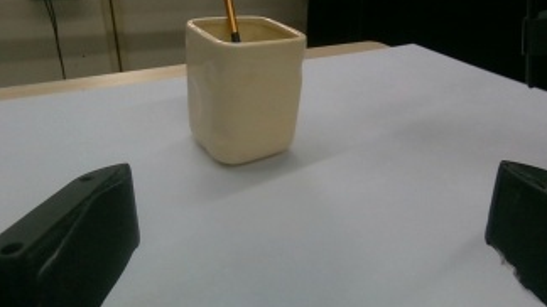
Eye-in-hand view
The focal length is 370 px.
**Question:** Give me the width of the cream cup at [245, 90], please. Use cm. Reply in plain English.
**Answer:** The cream cup at [245, 90] is approximately 9.6 cm in width.

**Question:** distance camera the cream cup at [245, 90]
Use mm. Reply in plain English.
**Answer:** The cream cup at [245, 90] is at a depth of 277 mm.

